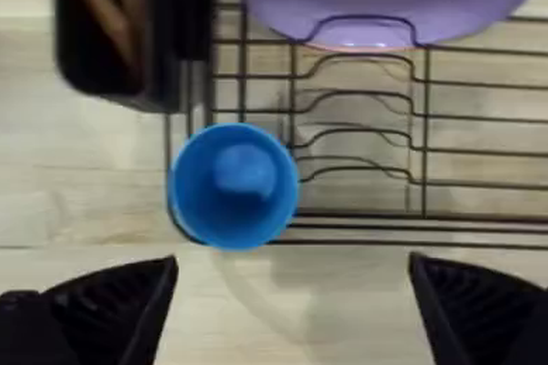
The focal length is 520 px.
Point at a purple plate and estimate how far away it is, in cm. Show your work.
Location: (451, 6)
Edge pixels: (254, 12), (510, 12)
Apparent span = 510 - 254 = 256 px
Physical span ≈ 17.2 cm
Depth = focal length × physical span / apparent span = 520 × 17.2 / 256 = 34.9 cm
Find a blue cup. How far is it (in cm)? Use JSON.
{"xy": [234, 175], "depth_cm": 37.0}
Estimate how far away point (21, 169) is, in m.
0.416
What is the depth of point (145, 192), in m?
0.423
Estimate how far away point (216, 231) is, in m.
0.322
